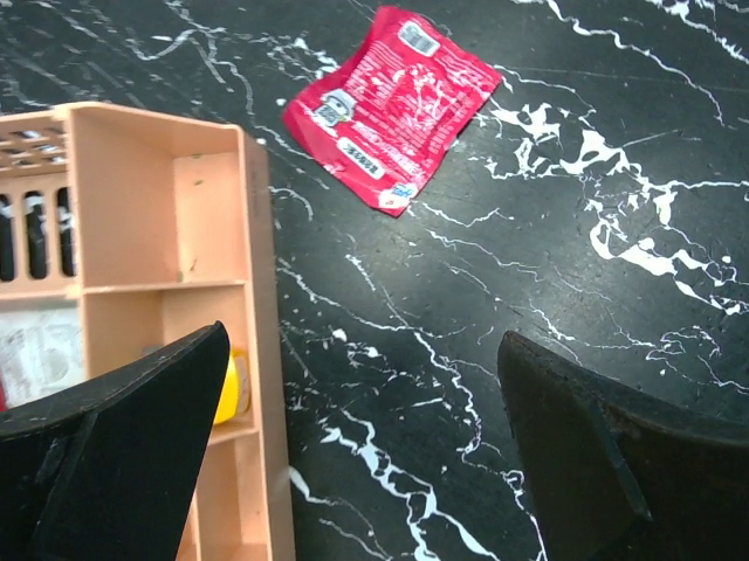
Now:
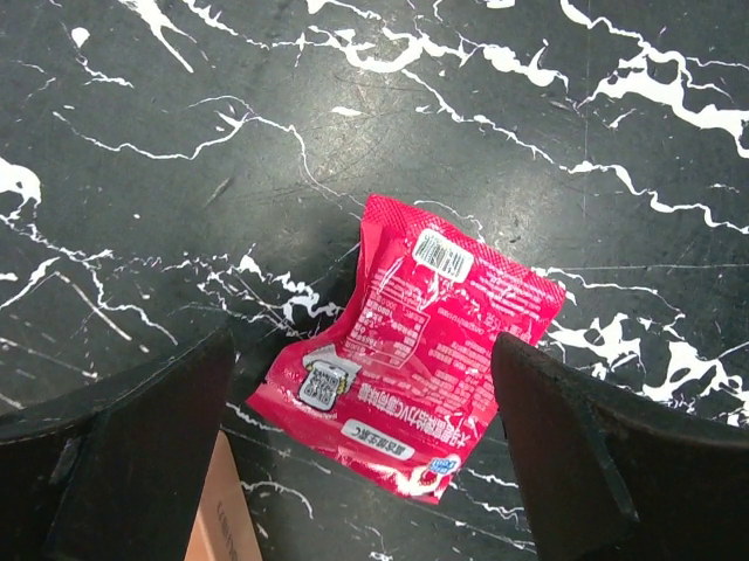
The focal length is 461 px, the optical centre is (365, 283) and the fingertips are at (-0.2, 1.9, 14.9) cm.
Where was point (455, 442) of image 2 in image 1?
[414, 174]
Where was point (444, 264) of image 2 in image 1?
[418, 45]
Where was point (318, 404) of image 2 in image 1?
[325, 122]
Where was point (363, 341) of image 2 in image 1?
[359, 82]
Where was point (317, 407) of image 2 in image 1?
[324, 123]
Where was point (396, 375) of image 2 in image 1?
[378, 115]
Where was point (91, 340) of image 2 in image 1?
[201, 81]
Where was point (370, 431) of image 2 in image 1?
[356, 149]
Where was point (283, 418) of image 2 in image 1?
[302, 129]
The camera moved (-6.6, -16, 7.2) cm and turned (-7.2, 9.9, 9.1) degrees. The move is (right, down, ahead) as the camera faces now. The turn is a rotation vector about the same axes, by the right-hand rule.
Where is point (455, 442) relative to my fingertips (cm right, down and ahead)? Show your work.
In image 1: (414, 174)
Lens distortion: small
Corrected for the turn = (414, 174) rotated by (7.2, -9.9, -9.1) degrees = (311, 110)
Parallax in y = 110 - 442 = -332 px
Pixels from centre = 110 - 283 = -173 px
Depth = (focal length · move down - pixels from centre · move ahead) / parallax = (461 · (-16) - (-173) · 7.2) / (-332) = (-7376 - (-1245.6)) / (-332) = -6130.4 / (-332) = 18.5 cm
Right of the camera = (x - centre x) · depth / focal length = (455 - 365) · 18.5 / 461 = 3.6 cm
Down from the camera = (y - centre y) · depth / focal length = (442 - 283) · 18.5 / 461 = 6.4 cm
From the fingertips = (right, down, depth) - fingertips = (3.6, 6.4, 18.5) - (-0.2, 1.9, 14.9) = (3.8, 4.5, 3.6) cm
Between the fingers? no
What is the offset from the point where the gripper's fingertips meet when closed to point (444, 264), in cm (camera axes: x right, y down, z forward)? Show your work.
In image 1: (418, 45)
Lens distortion: small
Corrected for the turn = (418, 45) rotated by (7.2, -9.9, -9.1) degrees = (293, -34)
Parallax in y = -34 - 264 = -298 px
Pixels from centre = -34 - 283 = -317 px
Depth = (focal length · move down - pixels from centre · move ahead) / parallax = (461 · (-16) - (-317) · 7.2) / (-298) = (-7376 - (-2282.4)) / (-298) = -5093.6 / (-298) = 17.1 cm
Right of the camera = (x - centre x) · depth / focal length = (444 - 365) · 17.1 / 461 = 2.9 cm
Down from the camera = (y - centre y) · depth / focal length = (264 - 283) · 17.1 / 461 = -0.7 cm
From the fingertips = (right, down, depth) - fingertips = (2.9, -0.7, 17.1) - (-0.2, 1.9, 14.9) = (3.1, -2.6, 2.2) cm
Between the fingers? no
